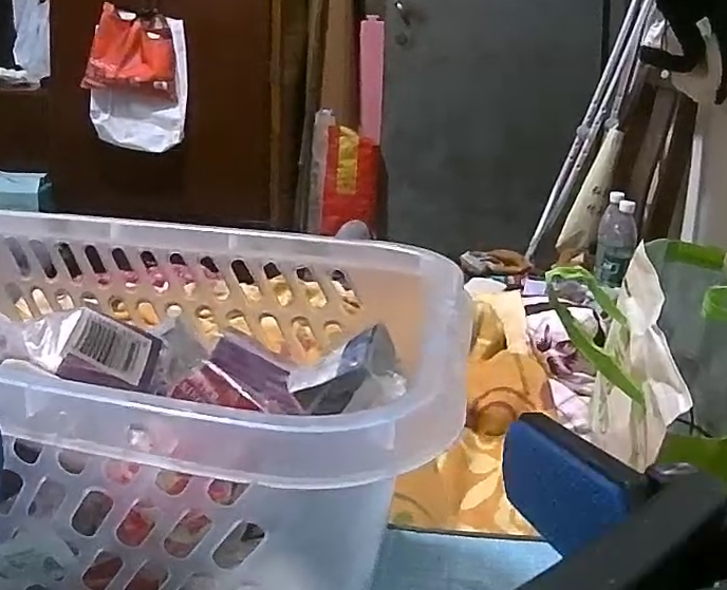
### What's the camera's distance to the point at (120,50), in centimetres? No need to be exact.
Its depth is about 234 cm.

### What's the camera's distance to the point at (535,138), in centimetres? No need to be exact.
Its depth is about 267 cm.

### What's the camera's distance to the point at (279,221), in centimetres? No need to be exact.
Its depth is about 259 cm.

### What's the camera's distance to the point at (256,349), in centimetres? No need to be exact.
Its depth is about 32 cm.

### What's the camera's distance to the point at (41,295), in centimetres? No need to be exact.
Its depth is about 40 cm.

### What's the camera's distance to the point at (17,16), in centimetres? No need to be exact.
Its depth is about 277 cm.

